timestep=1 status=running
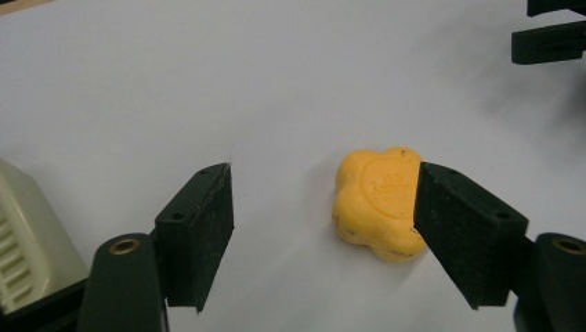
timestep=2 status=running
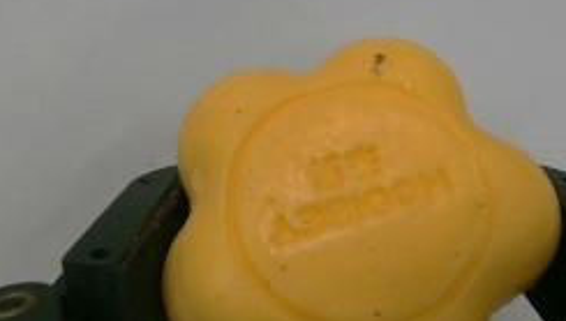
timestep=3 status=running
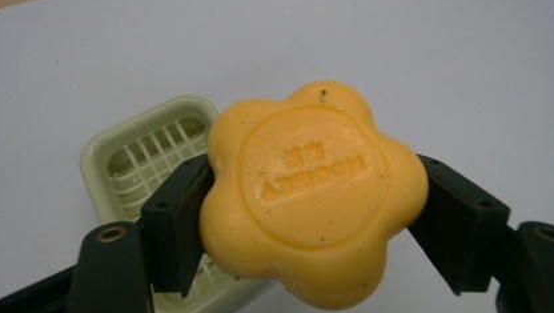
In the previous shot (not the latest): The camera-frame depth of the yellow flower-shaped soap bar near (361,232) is 66 millimeters.
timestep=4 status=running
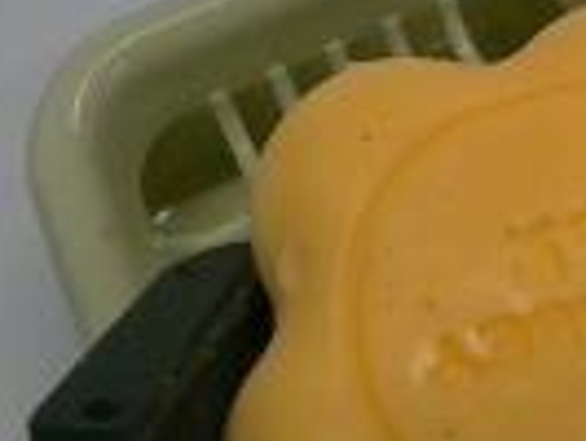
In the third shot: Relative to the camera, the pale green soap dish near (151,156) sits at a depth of 185 millimeters.
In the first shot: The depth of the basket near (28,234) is 137 millimeters.
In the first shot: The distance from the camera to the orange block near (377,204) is 150 millimeters.
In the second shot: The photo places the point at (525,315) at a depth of 124 millimeters.
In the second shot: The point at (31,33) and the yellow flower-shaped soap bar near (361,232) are 141 millimeters apart.
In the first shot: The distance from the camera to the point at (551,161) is 213 millimeters.
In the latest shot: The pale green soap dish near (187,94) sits 133 millimeters from the camera.
